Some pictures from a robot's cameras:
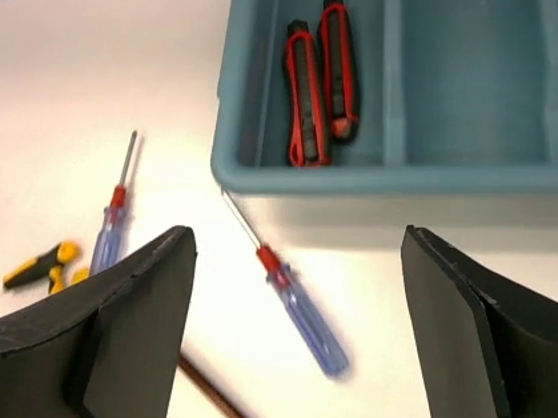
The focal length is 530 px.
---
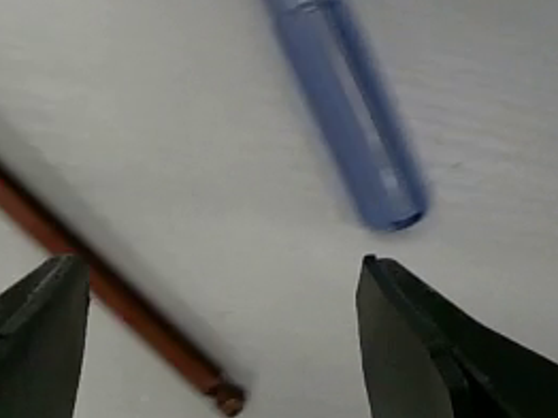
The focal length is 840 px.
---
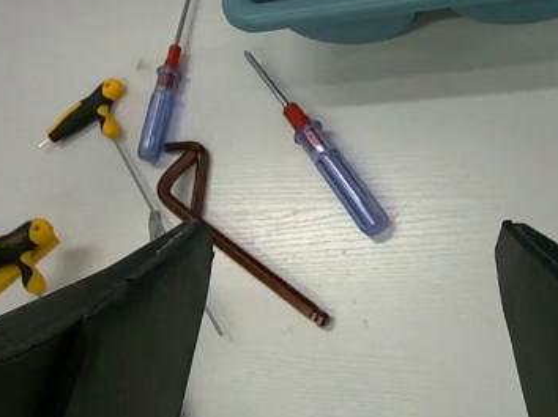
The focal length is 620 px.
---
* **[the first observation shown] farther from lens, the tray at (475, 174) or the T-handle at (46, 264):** The T-handle.
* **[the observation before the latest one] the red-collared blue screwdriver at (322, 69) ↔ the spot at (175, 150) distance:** 4.7 cm.
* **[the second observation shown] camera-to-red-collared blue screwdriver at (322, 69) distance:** 22.7 cm.
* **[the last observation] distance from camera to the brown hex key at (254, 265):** 44.6 cm.
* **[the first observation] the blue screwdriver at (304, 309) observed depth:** 42.6 cm.
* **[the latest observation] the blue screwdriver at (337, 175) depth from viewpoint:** 43.2 cm.
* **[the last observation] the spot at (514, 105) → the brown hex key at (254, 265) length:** 21.2 cm.
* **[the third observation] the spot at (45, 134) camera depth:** 57.8 cm.
